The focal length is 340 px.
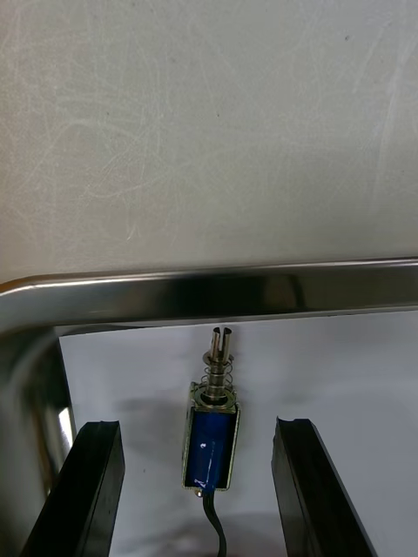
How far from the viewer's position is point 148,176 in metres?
0.10

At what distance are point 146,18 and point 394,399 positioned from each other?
0.14 m

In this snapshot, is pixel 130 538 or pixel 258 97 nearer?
pixel 258 97

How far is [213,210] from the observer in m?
0.10

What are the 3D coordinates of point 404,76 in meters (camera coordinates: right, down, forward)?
(0.059, -0.056, 0.098)

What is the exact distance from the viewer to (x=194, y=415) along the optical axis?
4.01 inches

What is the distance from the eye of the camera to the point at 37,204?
0.10m

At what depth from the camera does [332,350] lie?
0.369 ft

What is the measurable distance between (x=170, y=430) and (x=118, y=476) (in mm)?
25

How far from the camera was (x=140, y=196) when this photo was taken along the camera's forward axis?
0.334ft

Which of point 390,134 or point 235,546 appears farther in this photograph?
point 235,546

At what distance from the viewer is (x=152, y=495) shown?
12.2 centimetres

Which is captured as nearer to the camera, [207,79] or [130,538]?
[207,79]

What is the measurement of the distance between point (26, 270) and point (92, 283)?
4.3 centimetres

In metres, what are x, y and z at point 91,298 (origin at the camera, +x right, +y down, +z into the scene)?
(-0.024, 0.006, 0.076)

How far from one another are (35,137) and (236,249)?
67mm

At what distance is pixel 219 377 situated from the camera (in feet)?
0.34

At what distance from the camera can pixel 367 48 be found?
0.10m

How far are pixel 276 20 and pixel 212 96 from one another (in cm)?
2.6

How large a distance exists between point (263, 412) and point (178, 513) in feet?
0.17

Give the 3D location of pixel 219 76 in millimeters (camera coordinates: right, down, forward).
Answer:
(5, -55, 96)
